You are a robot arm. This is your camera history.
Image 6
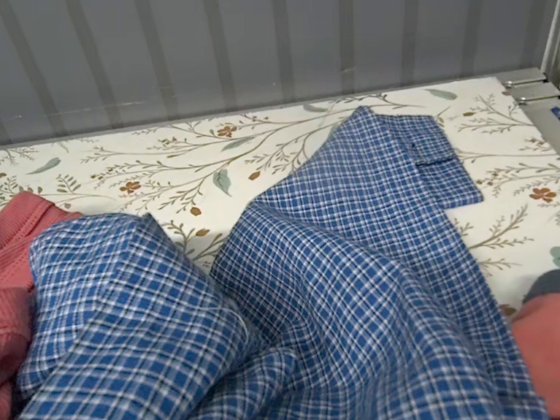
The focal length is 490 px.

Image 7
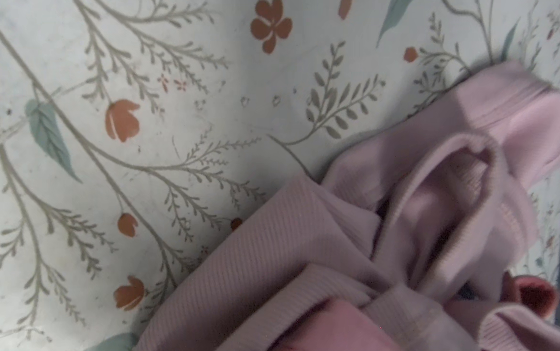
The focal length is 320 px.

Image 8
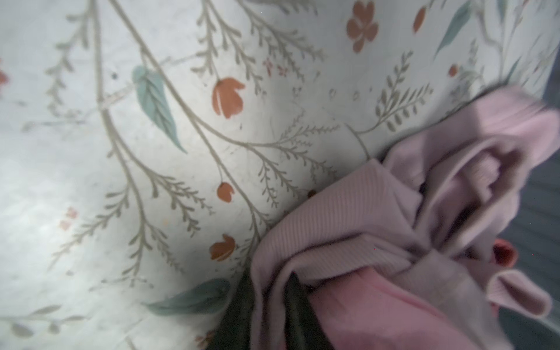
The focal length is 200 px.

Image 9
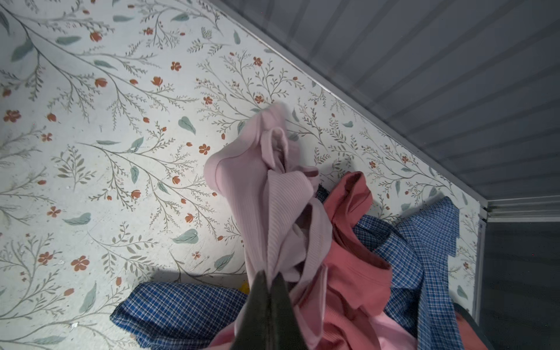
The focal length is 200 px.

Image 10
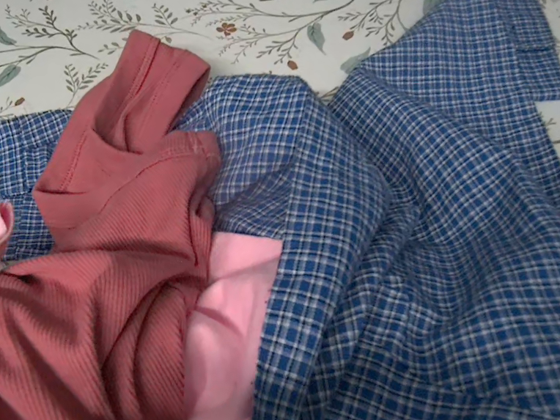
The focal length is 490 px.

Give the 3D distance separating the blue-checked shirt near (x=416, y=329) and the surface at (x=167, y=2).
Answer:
~343 millimetres
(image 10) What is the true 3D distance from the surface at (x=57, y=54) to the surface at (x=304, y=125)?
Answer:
~263 millimetres
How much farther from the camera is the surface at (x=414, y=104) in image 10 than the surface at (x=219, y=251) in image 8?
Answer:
229 millimetres
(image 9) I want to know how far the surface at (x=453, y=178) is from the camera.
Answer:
~476 millimetres
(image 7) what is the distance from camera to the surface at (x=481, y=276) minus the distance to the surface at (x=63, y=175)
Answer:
~111 millimetres
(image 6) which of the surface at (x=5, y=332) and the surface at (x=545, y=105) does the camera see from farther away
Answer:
the surface at (x=545, y=105)
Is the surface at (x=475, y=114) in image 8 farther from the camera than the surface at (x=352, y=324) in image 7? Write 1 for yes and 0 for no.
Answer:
1
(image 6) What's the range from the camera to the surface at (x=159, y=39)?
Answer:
~447 millimetres
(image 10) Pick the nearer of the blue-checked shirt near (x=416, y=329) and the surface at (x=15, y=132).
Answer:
the blue-checked shirt near (x=416, y=329)
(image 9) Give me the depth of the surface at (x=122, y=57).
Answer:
~306 millimetres
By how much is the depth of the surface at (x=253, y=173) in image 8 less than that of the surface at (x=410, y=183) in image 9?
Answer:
345 millimetres
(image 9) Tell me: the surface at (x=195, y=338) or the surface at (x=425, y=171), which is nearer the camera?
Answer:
the surface at (x=195, y=338)
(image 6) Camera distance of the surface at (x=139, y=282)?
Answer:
~172 millimetres
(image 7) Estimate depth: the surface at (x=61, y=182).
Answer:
~81 millimetres
